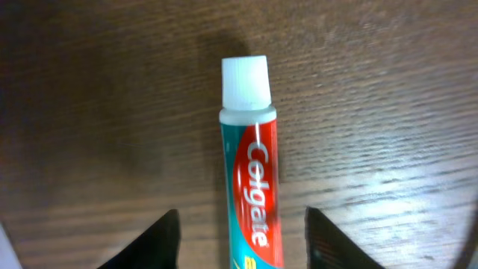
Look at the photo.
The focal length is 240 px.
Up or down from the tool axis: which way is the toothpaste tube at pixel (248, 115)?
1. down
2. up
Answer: 2
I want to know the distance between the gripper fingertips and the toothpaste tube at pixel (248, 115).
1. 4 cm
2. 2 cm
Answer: 1
